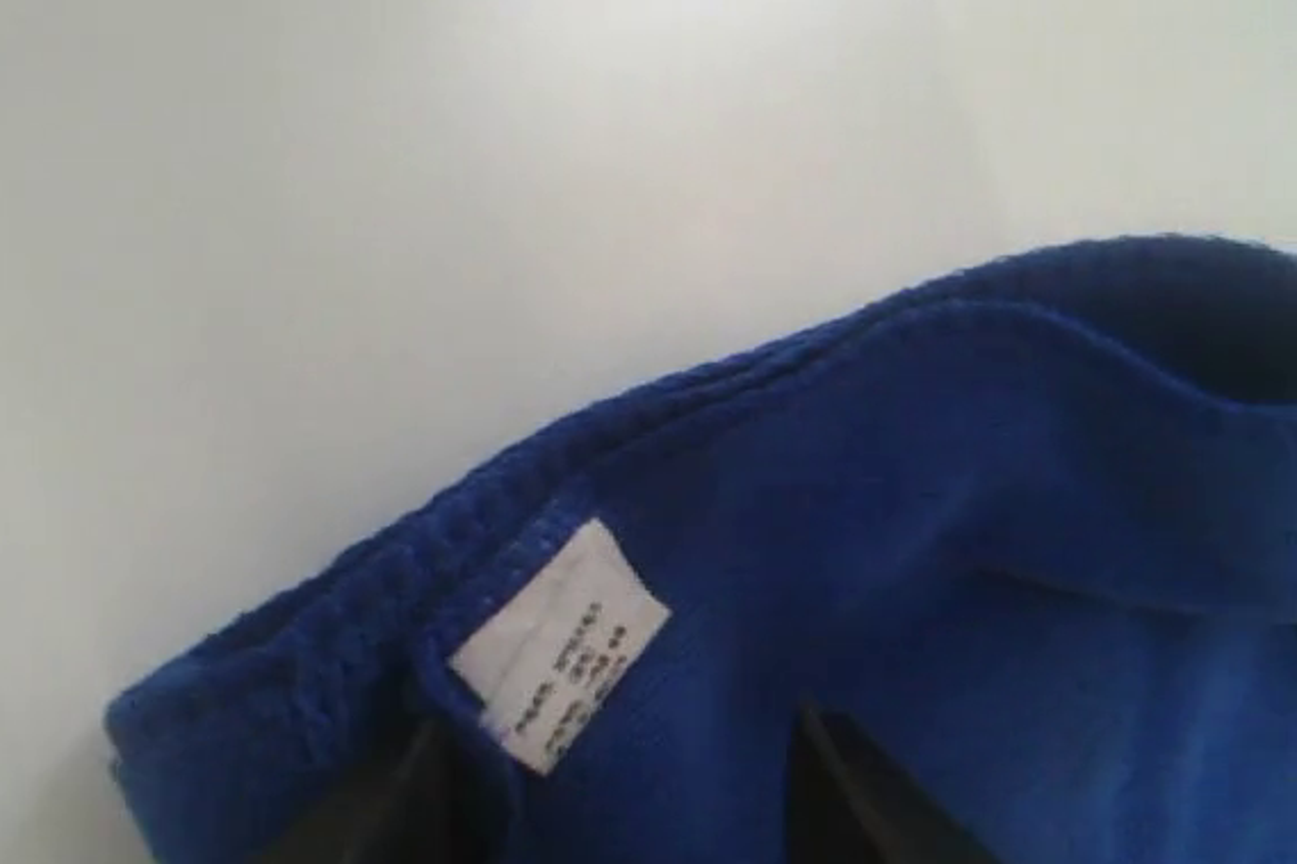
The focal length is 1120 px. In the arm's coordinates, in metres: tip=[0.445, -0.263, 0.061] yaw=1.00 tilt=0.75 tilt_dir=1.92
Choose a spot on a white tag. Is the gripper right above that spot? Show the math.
White tag: at (561, 646)
Where the gripper would land: (554, 788)
Error right in the image ≈ -0.001 m
Error up in the image ≈ 0.016 m
Image right, in the arm's axes = (cos(yaw), sin(yaw)) = (cos(1.00), sin(1.00)) = (0.540, 0.841)
Image up, in the arm's axes = (-sin(yaw), cos(yaw)) = (-0.841, 0.540)
Move = error right * image right + error up * image up = -0.001 * (0.540, 0.841) + 0.016 * (-0.841, 0.540) = (-0.014, 0.008) m
New position = tip + move = (0.445, -0.263) + (-0.014, 0.008) = (0.431, -0.255) m
Length of the move = sqrt((-0.014)^2 + 0.008^2) = 0.016 m
Lined up (within 0.02 m)? 0.016 < 0.02, so yes
